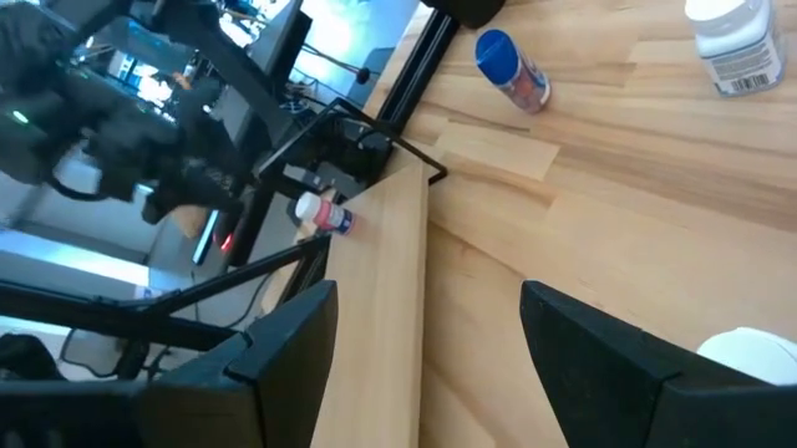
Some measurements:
forward distance from the jaw tips along the gripper's pointing direction to the blue cap (mm) = 346
the white medicine bottle ahead of fingertips along the tool axis (mm) = 198
alignment offset from the gripper axis to the white medicine bottle (mm) = 218 to the right / 76 up
the blue cap lateral offset from jaws (mm) = 90 to the right
